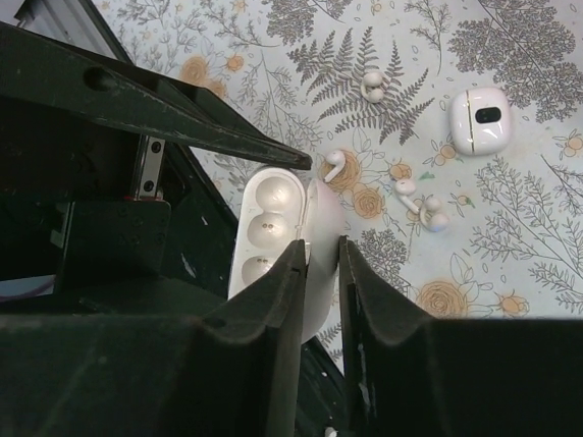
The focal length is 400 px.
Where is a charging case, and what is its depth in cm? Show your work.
Location: (479, 113)
Edge pixels: (476, 89), (485, 154)
Span in the image = √((485 − 476)² + (154 − 89)²) = 66 px
True span ≈ 5.2 cm
Depth = focal length × true span / span in the image = 400 × 5.2 / 66 = 31.5 cm
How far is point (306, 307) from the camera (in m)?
0.14
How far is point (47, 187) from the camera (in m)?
0.15
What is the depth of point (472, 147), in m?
0.31
